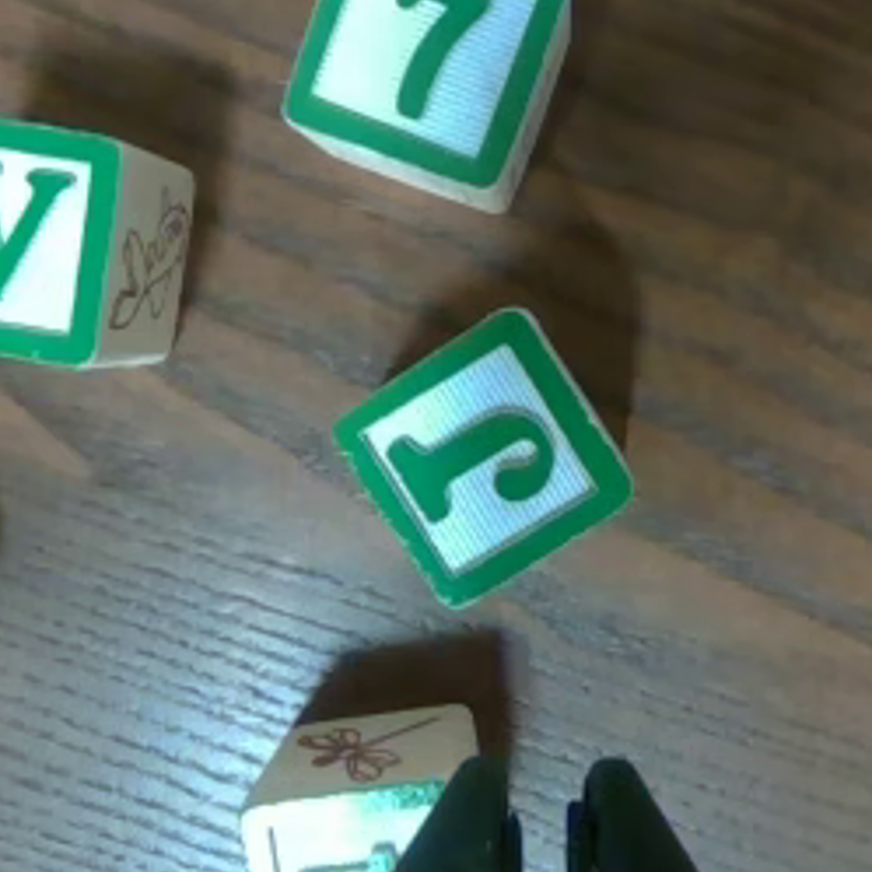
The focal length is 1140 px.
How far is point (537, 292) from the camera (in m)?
0.177
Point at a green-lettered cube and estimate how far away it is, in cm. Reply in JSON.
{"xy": [425, 82], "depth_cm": 14.5}
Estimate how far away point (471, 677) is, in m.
0.182
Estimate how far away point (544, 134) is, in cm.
17.5
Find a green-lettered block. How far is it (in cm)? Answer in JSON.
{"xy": [485, 457], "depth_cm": 14.8}
